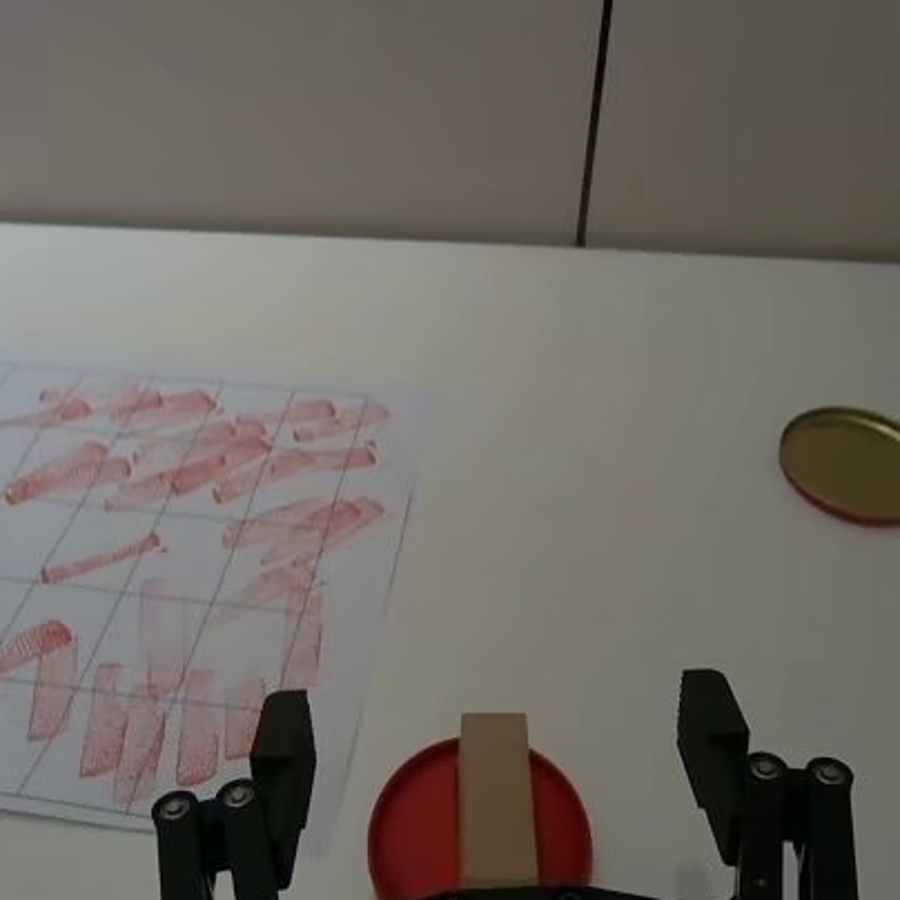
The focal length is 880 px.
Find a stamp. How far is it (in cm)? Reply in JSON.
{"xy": [495, 798], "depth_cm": 22.6}
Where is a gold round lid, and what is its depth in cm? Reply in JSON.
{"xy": [858, 466], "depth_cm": 36.2}
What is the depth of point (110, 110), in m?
0.437
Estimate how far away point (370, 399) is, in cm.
38.3
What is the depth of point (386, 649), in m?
0.300
